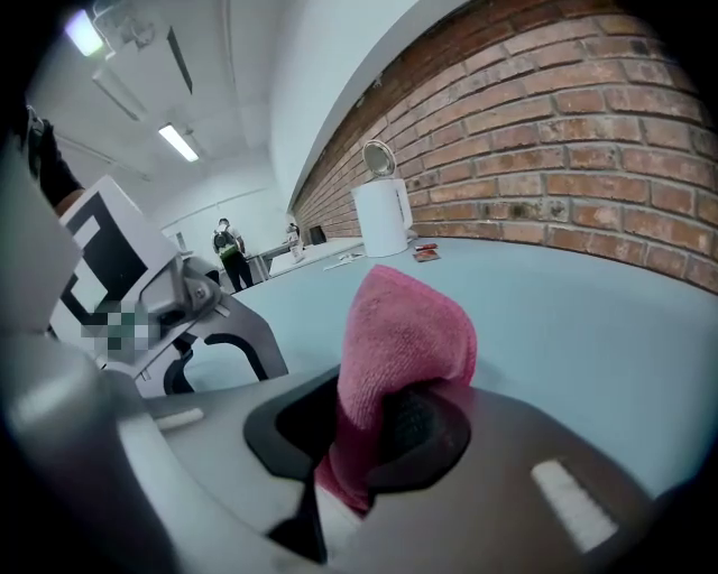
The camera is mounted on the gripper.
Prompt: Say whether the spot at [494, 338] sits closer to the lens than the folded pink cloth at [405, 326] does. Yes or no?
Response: No.

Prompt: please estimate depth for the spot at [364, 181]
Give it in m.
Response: 0.801m.

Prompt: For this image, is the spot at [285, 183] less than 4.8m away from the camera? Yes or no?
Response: Yes.

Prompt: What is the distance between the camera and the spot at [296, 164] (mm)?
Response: 1292mm.

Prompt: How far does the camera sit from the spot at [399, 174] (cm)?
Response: 58.3cm.

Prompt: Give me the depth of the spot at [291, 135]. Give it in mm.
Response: 1125mm.

